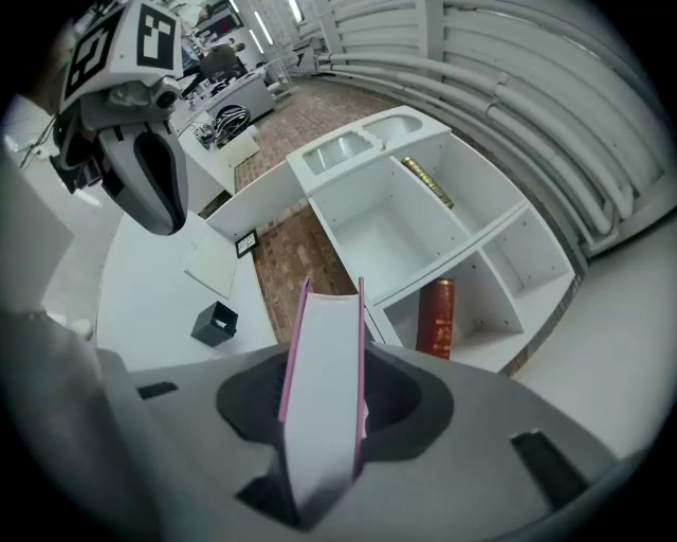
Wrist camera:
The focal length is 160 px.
**Compute the depth of the point at (x=463, y=260) in camera coordinates. Measure in centimeters.**
From the lens, the point at (x=463, y=260) is about 40.0 centimetres away.

**How far is the point at (x=198, y=214) from me, looking through this camera (centimeters)?**
From the lens, the point at (x=198, y=214) is about 105.5 centimetres away.

**Between the point at (x=243, y=284) and the point at (x=198, y=214), what's the distance (centimeters)?**
Straight-line distance, the point at (x=243, y=284) to the point at (x=198, y=214): 93.9 centimetres.

